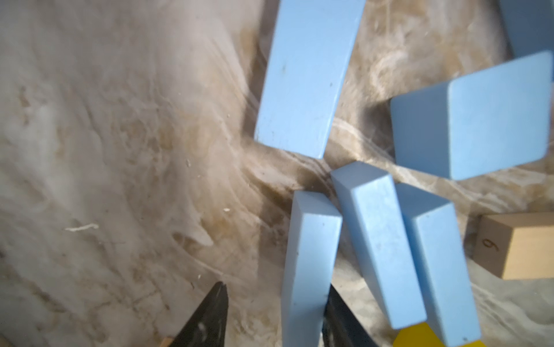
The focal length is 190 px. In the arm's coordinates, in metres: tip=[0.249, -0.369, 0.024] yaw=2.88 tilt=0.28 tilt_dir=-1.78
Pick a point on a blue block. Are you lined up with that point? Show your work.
Blue block: at (316, 27)
Going straight down, the gripper lands at: (274, 276)
Gap right in the picture: about 0.015 m
Gap up in the picture: about 0.102 m
Picture right, in the arm's axes = (cos(yaw), sin(yaw)) = (cos(2.88), sin(2.88)) = (-0.966, 0.259)
Picture up, in the arm's axes = (-sin(yaw), cos(yaw)) = (-0.259, -0.966)
Move = gap right * picture right + gap up * picture up = 0.015 * (-0.966, 0.259) + 0.102 * (-0.259, -0.966) = (-0.041, -0.095) m
Target = tip + move = (0.249, -0.369) + (-0.041, -0.095) = (0.208, -0.464) m
Distance to move = sqrt((-0.041)^2 + (-0.095)^2) = 0.103 m
Lined up (within 0.02 m)? 0.103 >= 0.02, so no
